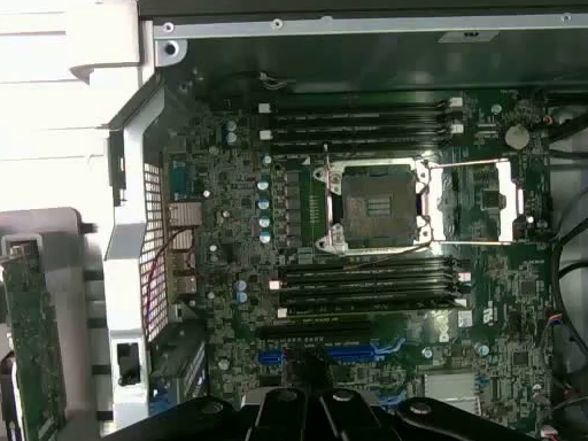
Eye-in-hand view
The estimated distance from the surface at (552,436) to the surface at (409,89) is 0.306m.
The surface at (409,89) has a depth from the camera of 0.356m.
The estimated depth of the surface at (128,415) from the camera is 0.207m.
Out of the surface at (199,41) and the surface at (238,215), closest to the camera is the surface at (199,41).
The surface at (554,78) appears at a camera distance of 0.339m.
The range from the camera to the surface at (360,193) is 0.359m.
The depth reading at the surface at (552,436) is 0.368m.
